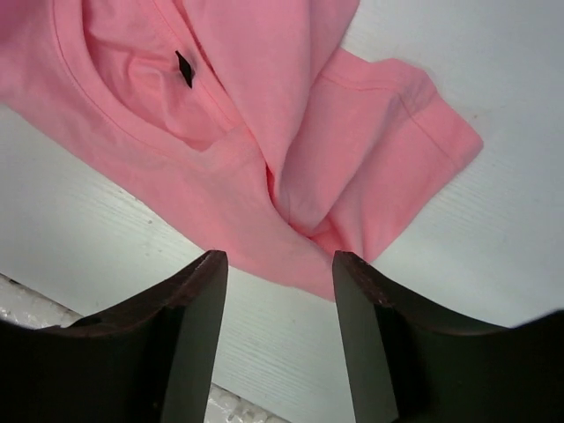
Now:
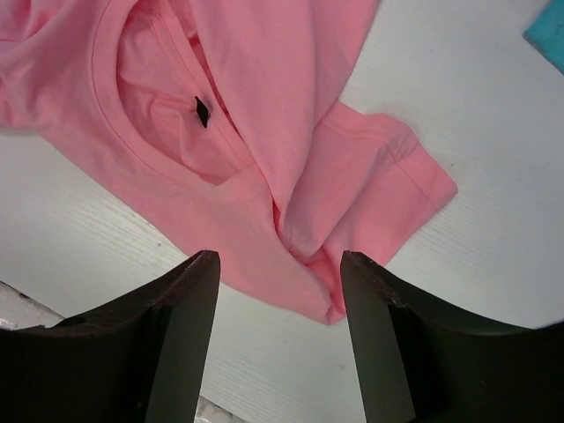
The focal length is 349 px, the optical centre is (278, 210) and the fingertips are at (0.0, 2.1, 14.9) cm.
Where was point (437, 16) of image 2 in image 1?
out of view
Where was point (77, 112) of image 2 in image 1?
[42, 75]
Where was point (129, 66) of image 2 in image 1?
[99, 19]
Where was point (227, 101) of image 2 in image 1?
[210, 53]
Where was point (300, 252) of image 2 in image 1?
[302, 224]
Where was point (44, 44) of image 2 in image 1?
out of view
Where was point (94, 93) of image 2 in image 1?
[60, 53]
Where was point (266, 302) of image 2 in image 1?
[268, 280]
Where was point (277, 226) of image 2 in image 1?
[272, 194]
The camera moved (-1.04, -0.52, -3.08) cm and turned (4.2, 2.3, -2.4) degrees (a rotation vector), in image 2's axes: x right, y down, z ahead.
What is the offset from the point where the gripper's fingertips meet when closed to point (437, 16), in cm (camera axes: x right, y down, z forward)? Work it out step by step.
Match in image 1: out of view, so can't triangulate
Depth ≈ 26.5 cm
Right of the camera ≈ 12.2 cm
Down from the camera ≈ -14.9 cm
From the fingertips = (right, down, depth) - fingertips = (12.2, -14.9, 26.5) - (0.0, 2.1, 14.9) = (12.2, -17.0, 11.6) cm
Between the fingers? no
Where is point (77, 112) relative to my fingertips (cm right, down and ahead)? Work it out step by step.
Match in image 1: (42, 75)
Lens distortion: small
With the camera's turn undone = (42, 75) rotated by (-4.2, -2.3, 2.4) degrees = (33, 90)
Parallax in x = 33 - 77 = -44 px
Pixels from centre = 33 - 278 = -245 px
Depth = (focal length × move right - pixels from centre × move ahead) / parallax = (349 × (-1.04) - (-245) × (-3.08)) / (-44) = (-362.96 - 754.6) / (-44) = -1117.56 / (-44) = 25.4 cm
Right of the camera ≈ -14.9 cm
Down from the camera ≈ -7.2 cm
From the fingertips = (right, down, depth) - fingertips = (-14.9, -7.2, 25.4) - (0.0, 2.1, 14.9) = (-14.9, -9.3, 10.5) cm
Between the fingers? no
